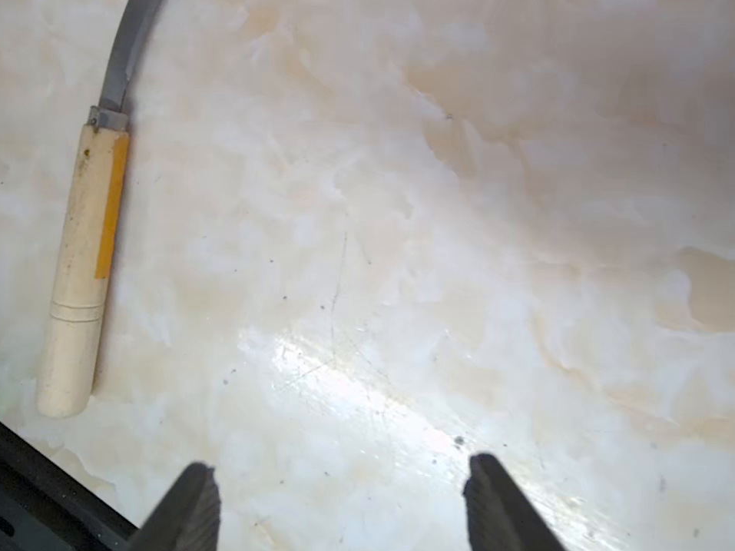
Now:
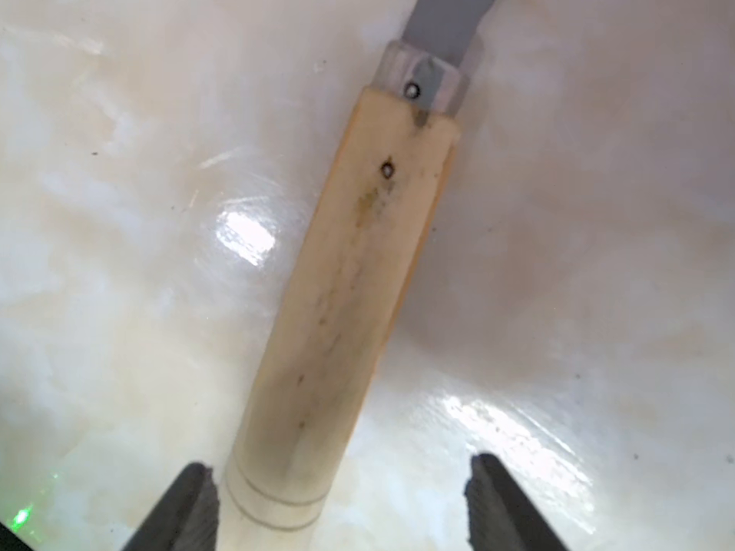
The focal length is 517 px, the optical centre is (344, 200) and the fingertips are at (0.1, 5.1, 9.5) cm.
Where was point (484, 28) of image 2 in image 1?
[134, 94]
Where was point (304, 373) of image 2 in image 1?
[66, 243]
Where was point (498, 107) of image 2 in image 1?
[150, 124]
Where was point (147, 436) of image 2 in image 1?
[32, 321]
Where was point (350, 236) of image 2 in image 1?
[78, 181]
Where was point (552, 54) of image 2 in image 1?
[163, 99]
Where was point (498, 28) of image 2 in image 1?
[143, 93]
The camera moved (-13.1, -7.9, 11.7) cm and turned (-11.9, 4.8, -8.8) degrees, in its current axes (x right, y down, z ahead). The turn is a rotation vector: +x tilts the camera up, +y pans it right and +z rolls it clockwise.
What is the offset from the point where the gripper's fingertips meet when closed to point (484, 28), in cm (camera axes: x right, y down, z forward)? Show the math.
In image 1: (134, 94)
Lens distortion: small
Without the rotation = (134, 94) rotated by (11.9, -4.8, 8.8) degrees = (93, -70)
Shift in x = 93 - 484 = -391 px
Pixels from centre = 93 - 344 = -251 px
Depth = (focal length * move right - pixels from centre * move ahead) / shift = (517 * (-13.1) - (-251) * 11.7) / (-391) = (-6772.7 - (-2936.7)) / (-391) = -3836 / (-391) = 9.8 cm
Right of the camera: about 2.7 cm
Down from the camera: about -3.0 cm
Offset = (right, down, depth) - fingertips = (2.7, -3.0, 9.8) - (0.1, 5.1, 9.5) = (2.6, -8.1, 0.3) cm
Between the fingers? no
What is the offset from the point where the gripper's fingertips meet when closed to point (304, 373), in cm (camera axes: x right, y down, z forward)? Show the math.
In image 1: (66, 243)
Lens distortion: small
Without the rotation = (66, 243) rotated by (11.9, -4.8, 8.8) degrees = (8, 85)
Shift in x = 8 - 304 = -296 px
Pixels from centre = 8 - 344 = -336 px
Depth = (focal length * move right - pixels from centre * move ahead) / shift = (517 * (-13.1) - (-336) * 11.7) / (-296) = (-6772.7 - (-3931.2)) / (-296) = -2841.5 / (-296) = 9.6 cm
Right of the camera: about -0.7 cm
Down from the camera: about 3.0 cm
Offset = (right, down, depth) - fingertips = (-0.7, 3.0, 9.6) - (0.1, 5.1, 9.5) = (-0.8, -2.1, 0.1) cm
Between the fingers? no
